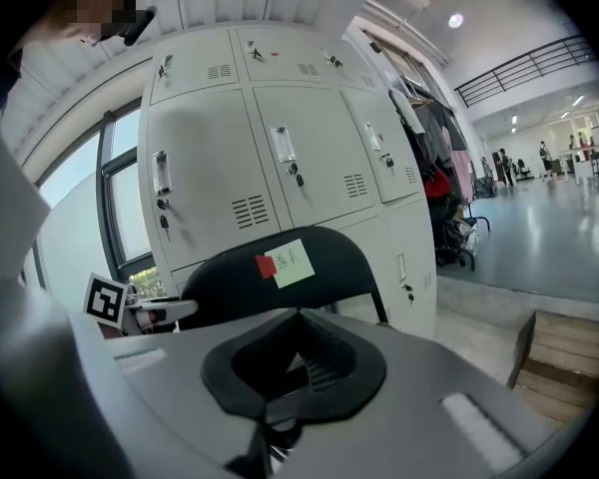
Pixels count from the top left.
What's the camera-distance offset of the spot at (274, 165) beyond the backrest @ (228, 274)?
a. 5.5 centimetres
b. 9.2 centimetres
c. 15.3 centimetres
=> a. 5.5 centimetres
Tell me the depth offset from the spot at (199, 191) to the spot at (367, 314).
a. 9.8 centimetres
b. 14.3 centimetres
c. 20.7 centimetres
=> b. 14.3 centimetres
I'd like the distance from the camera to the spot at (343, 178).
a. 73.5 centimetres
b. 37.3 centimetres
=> b. 37.3 centimetres
